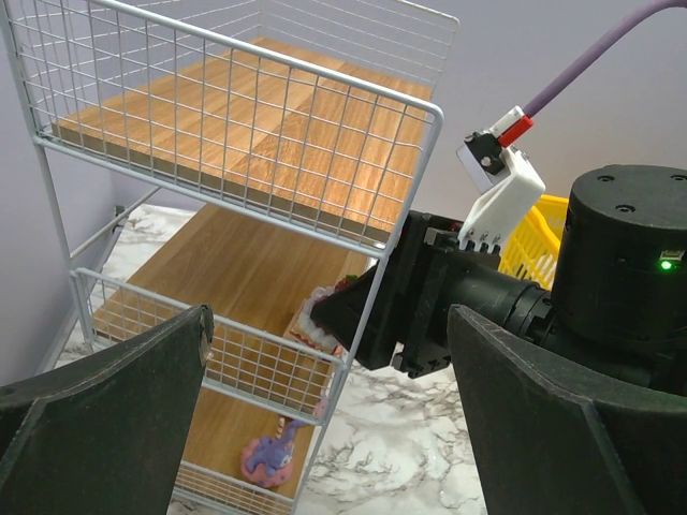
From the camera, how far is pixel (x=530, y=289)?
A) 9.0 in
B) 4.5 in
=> A) 9.0 in
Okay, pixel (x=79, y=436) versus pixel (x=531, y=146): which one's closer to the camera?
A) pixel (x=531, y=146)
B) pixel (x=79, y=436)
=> B) pixel (x=79, y=436)
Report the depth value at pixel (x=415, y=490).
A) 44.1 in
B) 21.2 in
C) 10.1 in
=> B) 21.2 in
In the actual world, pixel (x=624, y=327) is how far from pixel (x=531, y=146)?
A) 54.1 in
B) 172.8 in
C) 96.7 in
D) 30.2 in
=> D) 30.2 in
